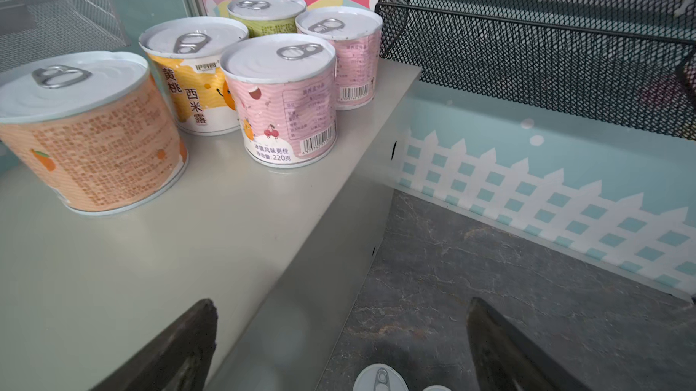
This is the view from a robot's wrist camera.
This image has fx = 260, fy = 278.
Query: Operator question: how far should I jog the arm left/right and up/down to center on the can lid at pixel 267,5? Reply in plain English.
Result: Slide 68 millimeters left and 110 millimeters up.
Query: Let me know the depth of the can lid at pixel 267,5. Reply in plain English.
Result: About 250 millimeters from the camera.
